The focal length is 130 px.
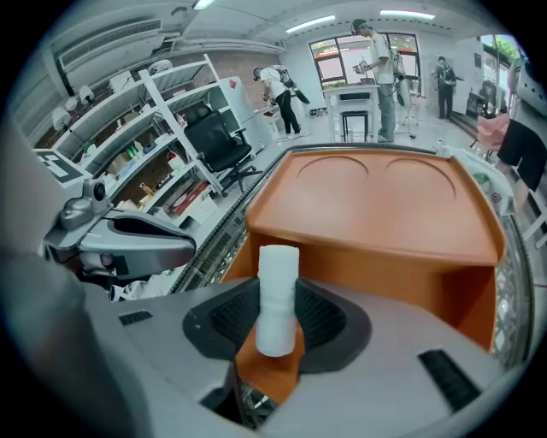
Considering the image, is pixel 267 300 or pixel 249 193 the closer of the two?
pixel 267 300

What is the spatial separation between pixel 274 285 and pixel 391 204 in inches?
4.72

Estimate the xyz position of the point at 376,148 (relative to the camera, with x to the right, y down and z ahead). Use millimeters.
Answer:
(248, -165, 258)

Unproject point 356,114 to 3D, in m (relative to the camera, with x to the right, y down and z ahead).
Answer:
(0.991, -1.259, 1.234)

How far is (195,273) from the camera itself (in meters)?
0.20

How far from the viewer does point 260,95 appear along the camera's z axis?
9.014 ft

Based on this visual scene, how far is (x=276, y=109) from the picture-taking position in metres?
2.60

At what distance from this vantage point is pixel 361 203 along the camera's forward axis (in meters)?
0.10

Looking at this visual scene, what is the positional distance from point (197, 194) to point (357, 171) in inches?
75.90

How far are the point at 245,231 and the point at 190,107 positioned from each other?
2.71m

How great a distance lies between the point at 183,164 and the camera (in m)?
1.43

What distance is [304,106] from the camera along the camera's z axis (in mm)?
3784

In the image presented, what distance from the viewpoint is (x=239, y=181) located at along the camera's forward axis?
1.57 m

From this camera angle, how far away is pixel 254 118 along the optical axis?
2.15 metres

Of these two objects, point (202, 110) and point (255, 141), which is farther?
point (255, 141)

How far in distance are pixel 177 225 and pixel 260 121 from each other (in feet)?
7.94

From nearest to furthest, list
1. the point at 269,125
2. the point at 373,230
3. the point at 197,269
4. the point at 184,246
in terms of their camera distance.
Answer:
the point at 373,230 → the point at 184,246 → the point at 197,269 → the point at 269,125
